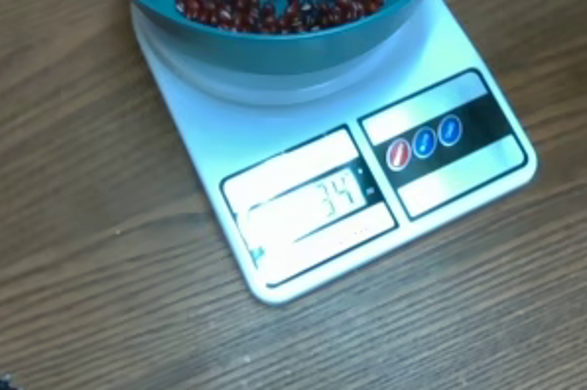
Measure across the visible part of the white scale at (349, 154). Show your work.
True size ≈ 15.0 cm
Opposite edges: (193, 163), (465, 37)
Size in pixels = √((465 - 193)² + (163 - 37)²) = 300 px
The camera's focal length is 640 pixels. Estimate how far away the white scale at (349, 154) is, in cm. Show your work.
Depth = focal length × true size / size in pixels = 640 × 15.0 / 300 = 32.0 cm
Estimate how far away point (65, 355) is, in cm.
28.9
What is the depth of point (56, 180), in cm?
32.0
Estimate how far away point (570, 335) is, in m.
0.295
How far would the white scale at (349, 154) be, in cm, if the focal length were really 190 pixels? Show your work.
Depth = focal length × true size / size in pixels = 190 × 15.0 / 300 = 9.5 cm
